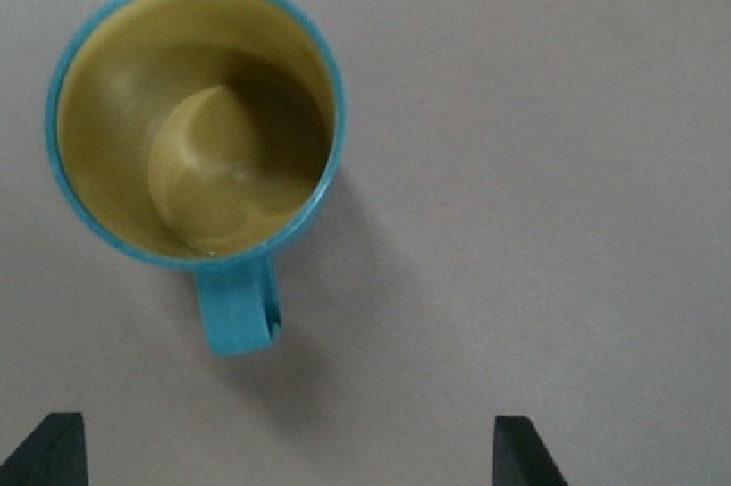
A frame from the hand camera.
how much left or right till im lined up with the cup at x=195, y=122 Left 4.5 centimetres
How far must the end effector move forward until its tips are level with the cup at x=195, y=122? 12.4 centimetres
From the wrist camera's point of view, how high or low is the cup at x=195, y=122 relative to the gripper's aim? Up 8.1 centimetres
